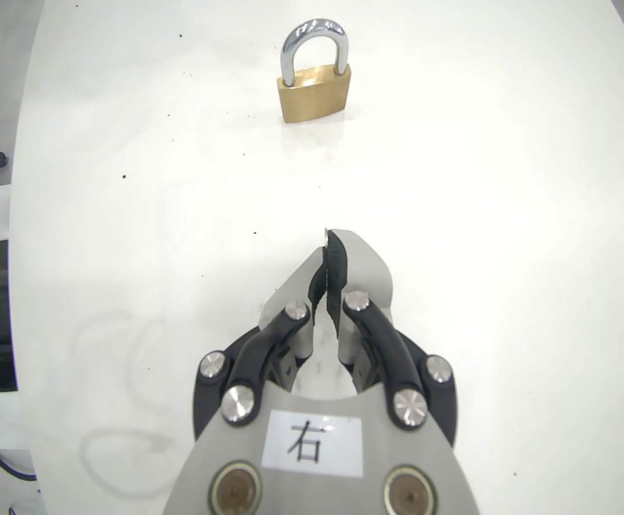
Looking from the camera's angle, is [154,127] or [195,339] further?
[154,127]

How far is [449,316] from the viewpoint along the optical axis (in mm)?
148

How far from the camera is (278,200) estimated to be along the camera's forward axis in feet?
0.51

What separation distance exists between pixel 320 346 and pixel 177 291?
0.314ft

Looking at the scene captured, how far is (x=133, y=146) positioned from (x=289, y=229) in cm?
12.7

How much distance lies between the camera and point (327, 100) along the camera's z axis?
15.1 cm

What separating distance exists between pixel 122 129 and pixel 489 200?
268 millimetres

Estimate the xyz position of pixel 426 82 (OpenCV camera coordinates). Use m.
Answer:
(0.088, -0.122, 0.171)

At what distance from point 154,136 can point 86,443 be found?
0.21m

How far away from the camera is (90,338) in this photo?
5.54 inches

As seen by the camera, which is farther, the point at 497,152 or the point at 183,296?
the point at 497,152

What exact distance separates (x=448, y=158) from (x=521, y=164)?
0.06m

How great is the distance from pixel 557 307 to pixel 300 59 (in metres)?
0.26

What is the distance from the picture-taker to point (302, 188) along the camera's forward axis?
15.8 centimetres

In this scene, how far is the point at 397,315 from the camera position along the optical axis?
14.6 centimetres

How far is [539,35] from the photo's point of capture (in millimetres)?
181

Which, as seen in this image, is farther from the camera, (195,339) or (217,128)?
(217,128)

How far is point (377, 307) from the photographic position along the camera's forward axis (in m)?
0.08

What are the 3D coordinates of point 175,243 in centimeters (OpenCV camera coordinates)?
(-8.8, 0.0, 15.0)

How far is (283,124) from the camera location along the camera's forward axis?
0.537 ft

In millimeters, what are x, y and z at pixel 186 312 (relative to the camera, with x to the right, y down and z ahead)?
(-77, 43, 142)
